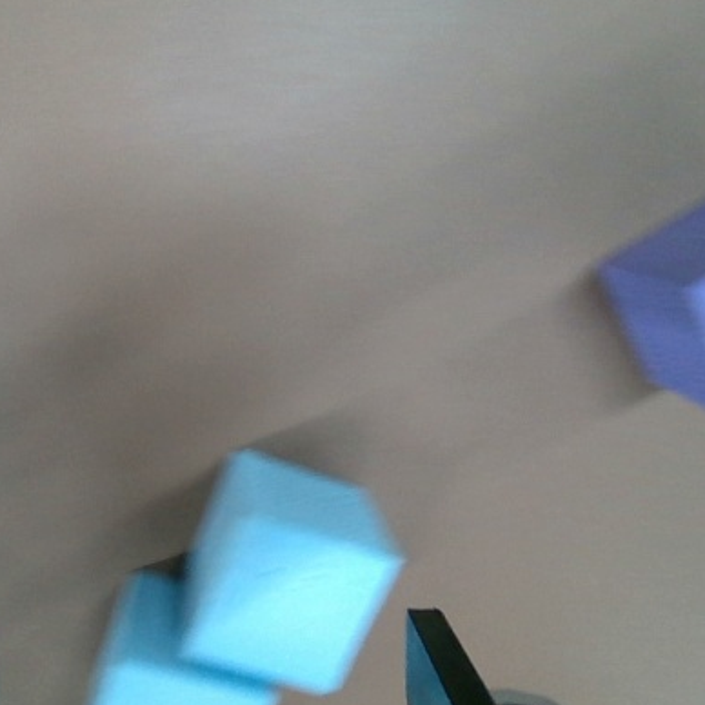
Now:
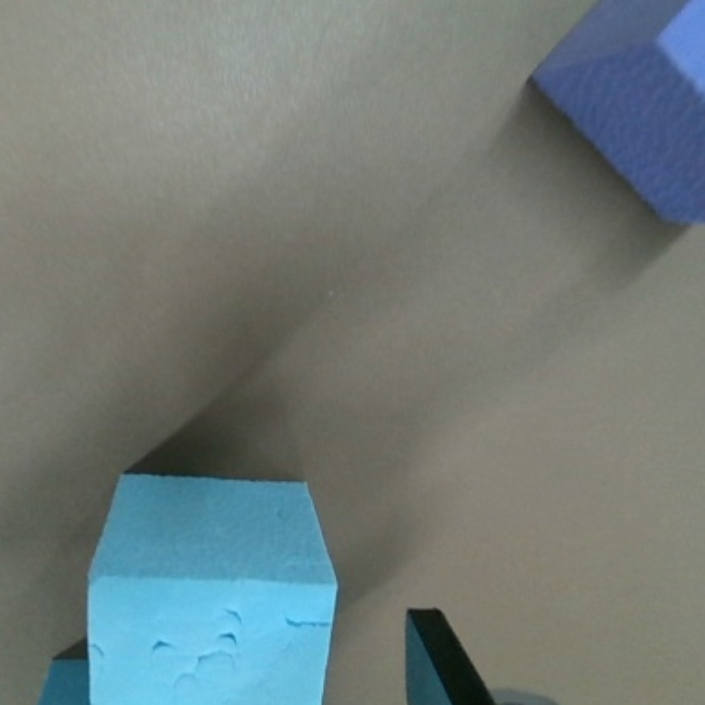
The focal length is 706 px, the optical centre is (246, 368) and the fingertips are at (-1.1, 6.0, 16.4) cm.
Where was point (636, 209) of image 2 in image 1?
[632, 369]
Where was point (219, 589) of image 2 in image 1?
[313, 545]
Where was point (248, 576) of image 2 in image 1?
[333, 541]
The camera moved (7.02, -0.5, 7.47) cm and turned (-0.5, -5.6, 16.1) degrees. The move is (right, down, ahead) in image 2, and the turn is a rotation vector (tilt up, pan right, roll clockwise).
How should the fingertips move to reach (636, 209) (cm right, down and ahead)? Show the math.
Same point in image 1: (632, 369)
Lens distortion: small
Corrected for the turn = (632, 369) rotated by (0.5, 5.6, -16.1) degrees = (709, 239)
Parallax in x = 709 - 636 = 73 px
Pixels from centre = 709 - 246 = 463 px
Depth = (focal length * move right - pixels from centre * move ahead) / parallax = (706 * 7.02 - 463 * 7.47) / 73 = (4956.12 - 3458.61) / 73 = 1497.51 / 73 = 20.5 cm
Right of the camera ~ 11.5 cm
Down from the camera ~ -4.7 cm
From the fingertips = (right, down, depth) - fingertips = (11.5, -4.7, 20.5) - (-1.1, 6.0, 16.4) = (12.6, -10.7, 4.1) cm
Is that point where the fingertips would close? no
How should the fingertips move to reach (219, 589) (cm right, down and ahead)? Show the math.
Same point in image 1: (313, 545)
Lens distortion: small
Corrected for the turn = (313, 545) rotated by (0.5, 5.6, -16.1) degrees = (429, 506)
Parallax in x = 429 - 219 = 210 px
Pixels from centre = 429 - 246 = 183 px
Depth = (focal length * move right - pixels from centre * move ahead) / parallax = (706 * 7.02 - 183 * 7.47) / 210 = (4956.12 - 1367.01) / 210 = 3589.11 / 210 = 17.1 cm
Right of the camera = (x - centre x) * depth / focal length = (219 - 246) * 17.1 / 706 = -0.7 cm
Down from the camera = (y - centre y) * depth / focal length = (589 - 368) * 17.1 / 706 = 5.4 cm
From the fingertips = (right, down, depth) - fingertips = (-0.7, 5.4, 17.1) - (-1.1, 6.0, 16.4) = (0.4, -0.6, 0.7) cm
Is that point where the fingertips would close? maybe
